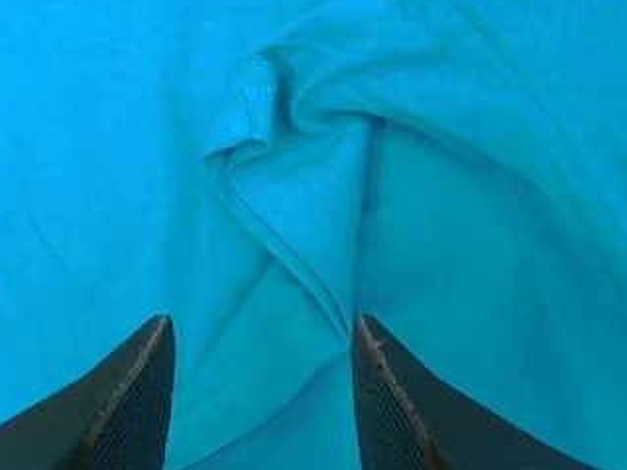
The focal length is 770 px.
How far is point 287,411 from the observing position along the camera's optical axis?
22.9cm

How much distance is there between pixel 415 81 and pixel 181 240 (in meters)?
0.087

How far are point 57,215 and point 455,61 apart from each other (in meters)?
0.137

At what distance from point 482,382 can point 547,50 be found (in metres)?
0.091

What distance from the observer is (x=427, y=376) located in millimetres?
113

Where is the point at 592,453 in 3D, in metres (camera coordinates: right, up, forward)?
(0.073, -0.057, 0.207)

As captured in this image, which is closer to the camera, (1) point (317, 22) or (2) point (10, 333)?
(1) point (317, 22)

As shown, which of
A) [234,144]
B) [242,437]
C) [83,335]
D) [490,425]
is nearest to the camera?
[490,425]

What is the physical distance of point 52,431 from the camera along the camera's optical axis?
8.8cm

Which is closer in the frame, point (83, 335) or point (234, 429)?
point (234, 429)

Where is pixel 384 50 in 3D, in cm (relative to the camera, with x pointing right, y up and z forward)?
(1.9, 5.0, 20.8)

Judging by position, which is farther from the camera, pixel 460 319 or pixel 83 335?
pixel 83 335

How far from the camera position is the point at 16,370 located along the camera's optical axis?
0.258 metres

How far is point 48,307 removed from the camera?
0.837 feet

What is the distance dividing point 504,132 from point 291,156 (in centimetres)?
5.8

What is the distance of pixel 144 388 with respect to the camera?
0.111m

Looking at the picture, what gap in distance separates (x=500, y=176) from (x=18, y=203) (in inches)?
6.23

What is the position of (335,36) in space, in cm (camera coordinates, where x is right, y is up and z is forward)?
(0.6, 5.3, 20.8)

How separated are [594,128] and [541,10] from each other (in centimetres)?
3.5

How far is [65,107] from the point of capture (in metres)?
0.254

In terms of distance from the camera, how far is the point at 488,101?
0.214m

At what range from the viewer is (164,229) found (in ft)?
0.797

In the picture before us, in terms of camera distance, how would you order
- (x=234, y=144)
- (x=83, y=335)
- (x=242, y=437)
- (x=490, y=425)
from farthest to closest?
(x=83, y=335)
(x=242, y=437)
(x=234, y=144)
(x=490, y=425)
